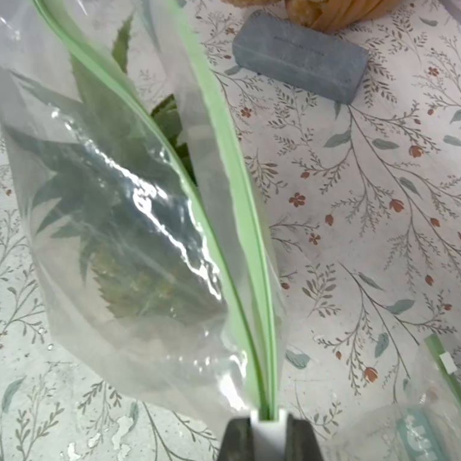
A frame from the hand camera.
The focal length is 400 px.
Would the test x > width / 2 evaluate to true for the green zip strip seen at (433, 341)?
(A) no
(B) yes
(B) yes
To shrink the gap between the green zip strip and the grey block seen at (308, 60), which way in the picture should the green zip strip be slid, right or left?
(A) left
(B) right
(A) left
